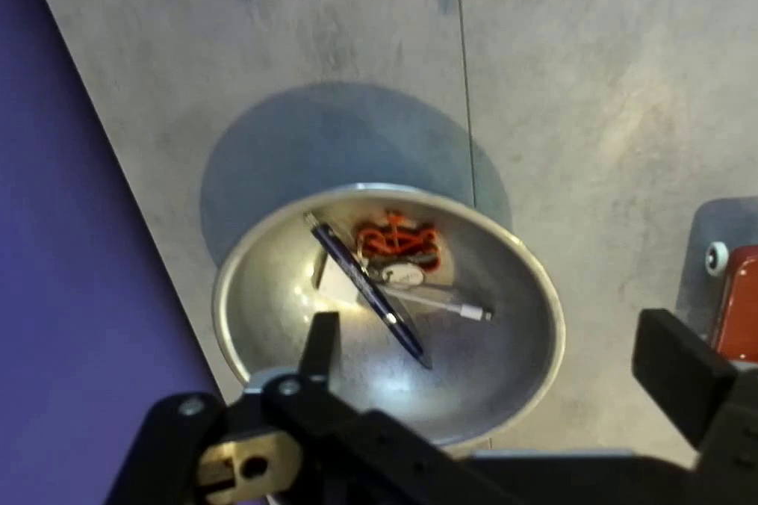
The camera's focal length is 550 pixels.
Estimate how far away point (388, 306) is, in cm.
35.7
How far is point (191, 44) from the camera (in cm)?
30.9
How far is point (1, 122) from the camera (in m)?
0.291
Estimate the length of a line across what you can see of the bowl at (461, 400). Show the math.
Real span ~ 18.1 cm
Opposite edges: (230, 253), (561, 359)
Span in pixels = sqrt((561 - 230)**2 + (359 - 253)**2) = 348 px
